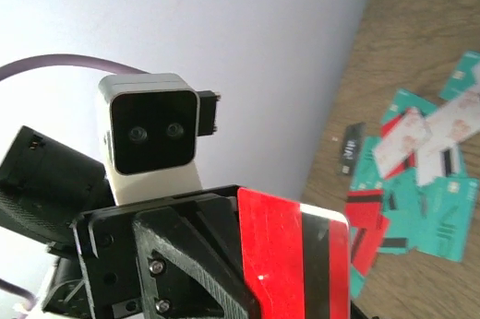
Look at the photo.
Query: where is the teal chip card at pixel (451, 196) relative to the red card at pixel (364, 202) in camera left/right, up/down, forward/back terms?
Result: 50 mm right, 3 mm up and 135 mm back
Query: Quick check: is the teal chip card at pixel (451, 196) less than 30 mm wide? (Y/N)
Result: N
